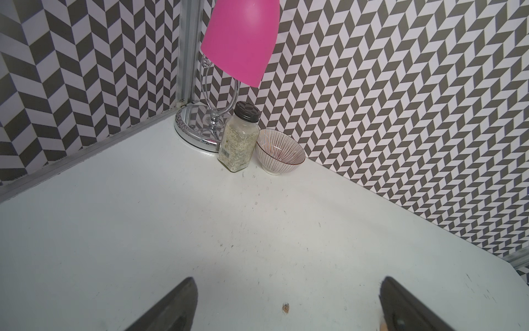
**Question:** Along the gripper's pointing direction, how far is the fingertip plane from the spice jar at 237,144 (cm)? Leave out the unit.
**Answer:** 26

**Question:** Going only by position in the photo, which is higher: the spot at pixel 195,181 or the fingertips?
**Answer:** the spot at pixel 195,181

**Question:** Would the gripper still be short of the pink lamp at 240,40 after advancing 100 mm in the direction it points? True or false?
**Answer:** true

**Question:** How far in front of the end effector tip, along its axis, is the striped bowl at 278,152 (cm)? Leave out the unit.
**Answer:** 36

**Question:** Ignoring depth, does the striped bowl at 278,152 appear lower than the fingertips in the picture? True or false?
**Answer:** false

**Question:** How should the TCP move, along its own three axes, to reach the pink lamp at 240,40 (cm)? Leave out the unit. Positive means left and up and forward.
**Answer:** [5, 13, 20]

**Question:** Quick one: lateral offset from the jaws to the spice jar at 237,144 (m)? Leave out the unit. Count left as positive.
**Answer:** 0.08

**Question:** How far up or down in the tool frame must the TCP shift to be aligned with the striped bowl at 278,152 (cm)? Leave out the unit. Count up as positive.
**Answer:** -5

